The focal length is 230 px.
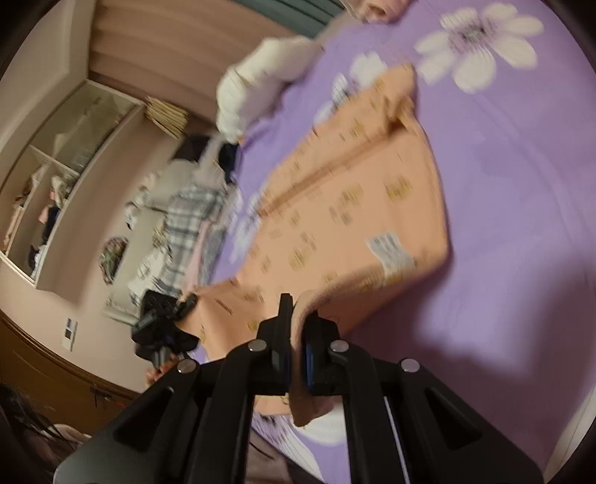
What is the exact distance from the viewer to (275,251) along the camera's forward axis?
356mm

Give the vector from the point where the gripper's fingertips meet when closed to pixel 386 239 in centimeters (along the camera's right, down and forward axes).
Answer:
(7.0, -4.0, 4.8)

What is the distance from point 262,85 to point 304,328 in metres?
0.68

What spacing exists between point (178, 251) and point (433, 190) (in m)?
1.08

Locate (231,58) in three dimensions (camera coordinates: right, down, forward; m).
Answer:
(-0.444, -1.213, 1.078)

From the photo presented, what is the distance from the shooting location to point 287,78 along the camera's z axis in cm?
52.4

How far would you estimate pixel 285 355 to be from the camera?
3.07 inches

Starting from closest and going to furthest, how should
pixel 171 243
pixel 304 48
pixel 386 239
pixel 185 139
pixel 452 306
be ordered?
1. pixel 452 306
2. pixel 386 239
3. pixel 304 48
4. pixel 171 243
5. pixel 185 139

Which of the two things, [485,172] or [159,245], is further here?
[159,245]

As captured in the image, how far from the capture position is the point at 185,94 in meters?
1.33

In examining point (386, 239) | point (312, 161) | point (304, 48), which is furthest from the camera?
point (304, 48)

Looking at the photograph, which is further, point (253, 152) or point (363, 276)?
point (253, 152)

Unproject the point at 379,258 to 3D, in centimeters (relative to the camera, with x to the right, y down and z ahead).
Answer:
(6.4, 1.2, 17.6)

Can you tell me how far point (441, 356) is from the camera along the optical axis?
0.10 meters

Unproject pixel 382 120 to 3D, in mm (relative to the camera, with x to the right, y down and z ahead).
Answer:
(99, -148, 231)

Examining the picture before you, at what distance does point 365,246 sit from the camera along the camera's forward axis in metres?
0.20

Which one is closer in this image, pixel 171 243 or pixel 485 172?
pixel 485 172

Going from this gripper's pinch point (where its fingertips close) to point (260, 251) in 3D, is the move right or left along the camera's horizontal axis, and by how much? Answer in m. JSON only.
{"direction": "left", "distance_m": 0.072}

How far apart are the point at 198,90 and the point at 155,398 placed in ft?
6.17

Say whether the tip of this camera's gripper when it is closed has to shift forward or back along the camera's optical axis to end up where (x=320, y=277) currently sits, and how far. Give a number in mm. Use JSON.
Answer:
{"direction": "forward", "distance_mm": 106}

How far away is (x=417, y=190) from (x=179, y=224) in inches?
44.40

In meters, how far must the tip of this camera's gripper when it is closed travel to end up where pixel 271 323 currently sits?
0.03

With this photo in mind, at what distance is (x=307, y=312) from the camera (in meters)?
0.10

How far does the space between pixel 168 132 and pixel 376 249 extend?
206.6 cm

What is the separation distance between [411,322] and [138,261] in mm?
1399

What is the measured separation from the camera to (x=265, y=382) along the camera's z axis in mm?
66

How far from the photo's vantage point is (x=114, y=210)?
130.6 cm
